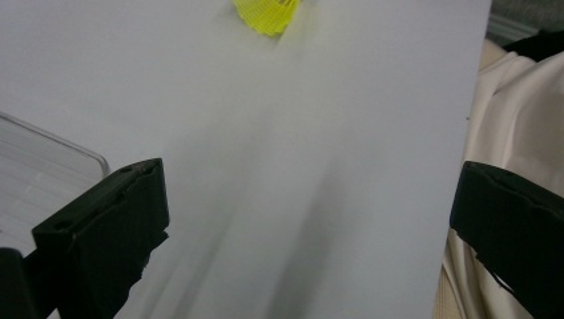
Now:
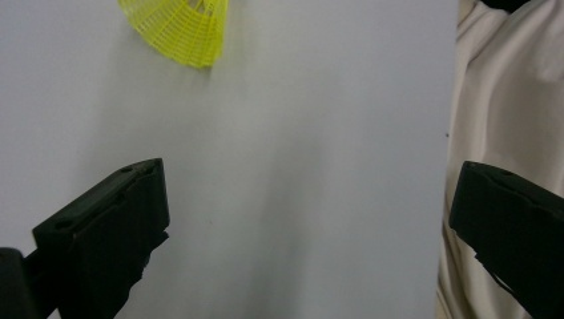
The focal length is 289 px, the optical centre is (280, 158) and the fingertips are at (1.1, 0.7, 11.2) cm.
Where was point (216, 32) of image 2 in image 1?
[290, 16]
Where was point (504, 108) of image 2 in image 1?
[529, 120]
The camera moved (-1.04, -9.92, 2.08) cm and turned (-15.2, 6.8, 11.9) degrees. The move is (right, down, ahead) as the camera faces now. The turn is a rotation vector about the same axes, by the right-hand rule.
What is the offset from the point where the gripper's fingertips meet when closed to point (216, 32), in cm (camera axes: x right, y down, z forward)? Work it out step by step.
In image 1: (290, 16)
Lens distortion: small
With the camera's turn undone = (290, 16) rotated by (15.2, -6.8, -11.9) degrees = (209, -93)
Disparity in y = -93 - 32 = -125 px
Pixels from centre = -93 - 158 = -251 px
Depth = (focal length * move down - pixels from centre * move ahead) / disparity = (289 * (-9.92) - (-251) * 2.08) / (-125) = (-2866.88 - (-522.08)) / (-125) = -2344.8 / (-125) = 18.8 cm
Right of the camera = (x - centre x) * depth / focal length = (216 - 280) * 18.8 / 289 = -4.2 cm
Down from the camera = (y - centre y) * depth / focal length = (32 - 158) * 18.8 / 289 = -8.2 cm
Offset = (right, down, depth) - fingertips = (-4.2, -8.2, 18.8) - (1.1, 0.7, 11.2) = (-5.3, -8.9, 7.6) cm
Is that point where the fingertips would close? no
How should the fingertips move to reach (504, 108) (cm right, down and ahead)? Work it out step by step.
In image 1: (529, 120)
Lens distortion: small
With the camera's turn undone = (529, 120) rotated by (15.2, -6.8, -11.9) degrees = (474, -4)
Disparity in y = -4 - 108 = -112 px
Pixels from centre = -4 - 158 = -162 px
Depth = (focal length * move down - pixels from centre * move ahead) / disparity = (289 * (-9.92) - (-162) * 2.08) / (-112) = (-2866.88 - (-336.96)) / (-112) = -2529.92 / (-112) = 22.6 cm
Right of the camera ~ 17.8 cm
Down from the camera ~ -4.0 cm
Offset = (right, down, depth) - fingertips = (17.8, -4.0, 22.6) - (1.1, 0.7, 11.2) = (16.7, -4.7, 11.4) cm
Is that point where the fingertips would close? no
